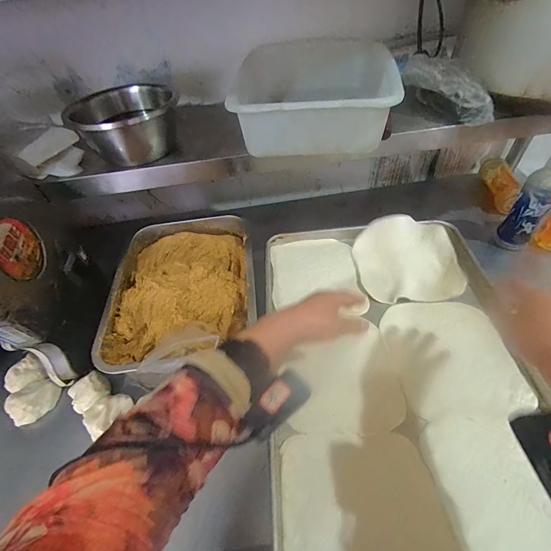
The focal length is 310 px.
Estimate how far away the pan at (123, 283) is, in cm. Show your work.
Edges: (155, 223), (155, 386)
Actual size: about 31.5 cm
Size in pixels = 386 - 223 = 163 px
Depth = focal length * actual size / size in pixels = 310 * 31.5 / 163 = 59.9 cm
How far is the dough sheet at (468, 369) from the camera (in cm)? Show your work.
Edges: (383, 314), (538, 406)
Actual size: about 28.7 cm
Size in pixels = sqrt((538 - 383)^2 + (406 - 314)^2) = 180 px
Depth = focal length * actual size / size in pixels = 310 * 28.7 / 180 = 49.4 cm
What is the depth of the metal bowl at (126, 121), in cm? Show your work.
Edges: (64, 125), (175, 125)
Actual size: about 21.1 cm
Size in pixels = 175 - 64 = 111 px
Depth = focal length * actual size / size in pixels = 310 * 21.1 / 111 = 58.9 cm
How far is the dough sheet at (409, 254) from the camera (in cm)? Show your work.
Edges: (352, 258), (457, 258)
Actual size: about 20.5 cm
Size in pixels = 457 - 352 = 105 px
Depth = focal length * actual size / size in pixels = 310 * 20.5 / 105 = 60.5 cm
